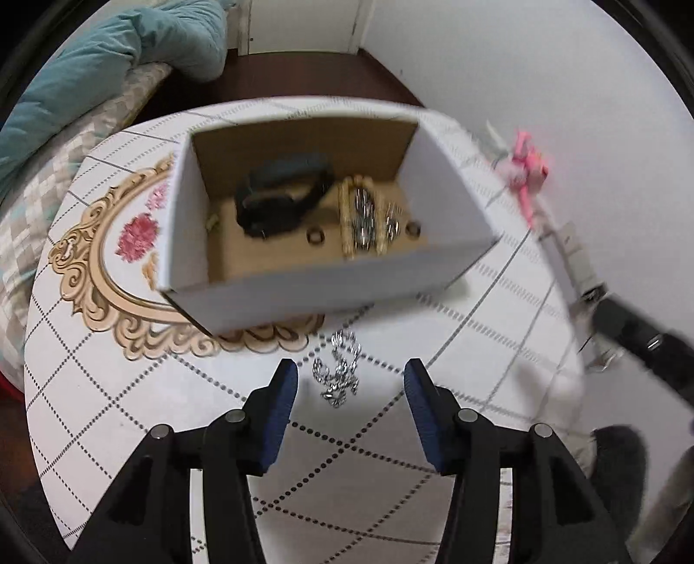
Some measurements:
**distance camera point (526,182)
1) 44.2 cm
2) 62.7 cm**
2

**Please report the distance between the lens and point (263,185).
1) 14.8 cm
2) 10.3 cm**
1

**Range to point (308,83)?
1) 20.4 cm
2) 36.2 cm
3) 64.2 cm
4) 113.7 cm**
4

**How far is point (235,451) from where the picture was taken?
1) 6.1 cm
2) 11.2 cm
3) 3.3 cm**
1

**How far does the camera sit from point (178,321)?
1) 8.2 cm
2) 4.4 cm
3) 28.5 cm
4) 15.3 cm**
4

